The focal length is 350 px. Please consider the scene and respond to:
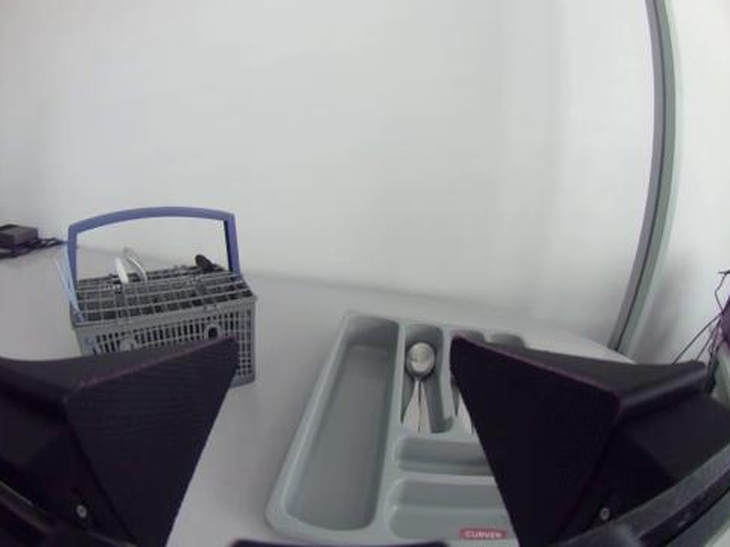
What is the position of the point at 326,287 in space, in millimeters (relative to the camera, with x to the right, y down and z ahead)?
(-87, 33, 776)

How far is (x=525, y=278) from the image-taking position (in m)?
0.79

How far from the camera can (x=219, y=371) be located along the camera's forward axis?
0.261 feet

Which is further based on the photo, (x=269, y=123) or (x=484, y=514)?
(x=269, y=123)

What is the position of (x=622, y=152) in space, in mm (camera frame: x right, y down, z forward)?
(677, -301, 675)

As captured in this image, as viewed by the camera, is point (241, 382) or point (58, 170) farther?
point (58, 170)

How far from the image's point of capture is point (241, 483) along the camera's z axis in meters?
0.26

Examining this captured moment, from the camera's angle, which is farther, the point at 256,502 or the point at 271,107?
the point at 271,107

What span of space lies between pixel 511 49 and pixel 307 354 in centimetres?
77.3

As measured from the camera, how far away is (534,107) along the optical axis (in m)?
0.66

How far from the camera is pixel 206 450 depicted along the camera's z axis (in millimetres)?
291

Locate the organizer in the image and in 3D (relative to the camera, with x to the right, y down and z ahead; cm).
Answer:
(330, 441), at (-3.4, 17.9, 33.6)

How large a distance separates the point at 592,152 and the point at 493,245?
360 millimetres

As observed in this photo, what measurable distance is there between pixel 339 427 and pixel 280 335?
22.8 cm

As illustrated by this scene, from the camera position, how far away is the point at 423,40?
630 millimetres

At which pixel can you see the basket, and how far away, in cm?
[165,310], 31.8 cm

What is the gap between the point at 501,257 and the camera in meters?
0.78

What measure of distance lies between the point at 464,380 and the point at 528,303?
2.684 feet

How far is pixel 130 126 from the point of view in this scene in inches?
27.68
